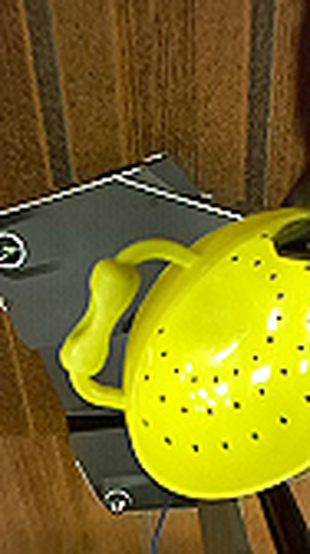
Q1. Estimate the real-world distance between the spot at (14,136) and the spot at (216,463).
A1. 74.2 centimetres

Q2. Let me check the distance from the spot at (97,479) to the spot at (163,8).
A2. 96.1 centimetres

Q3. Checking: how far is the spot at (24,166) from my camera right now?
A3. 67.8 centimetres

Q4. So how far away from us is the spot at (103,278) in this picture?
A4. 11.9 centimetres

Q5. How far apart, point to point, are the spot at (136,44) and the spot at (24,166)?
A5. 35.2 centimetres

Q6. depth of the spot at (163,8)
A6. 59.7 centimetres

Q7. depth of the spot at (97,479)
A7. 60.3 centimetres

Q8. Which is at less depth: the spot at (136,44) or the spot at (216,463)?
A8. the spot at (216,463)

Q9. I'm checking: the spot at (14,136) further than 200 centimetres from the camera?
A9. nope

